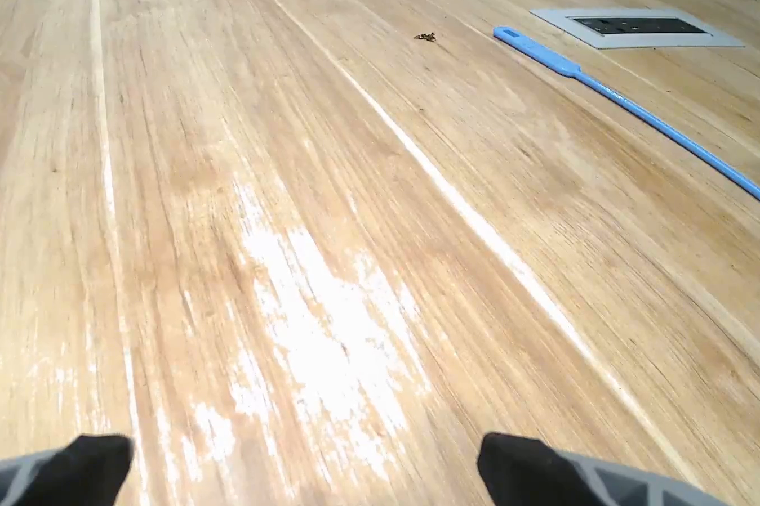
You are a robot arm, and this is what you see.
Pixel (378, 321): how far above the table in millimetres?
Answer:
about 0 millimeters
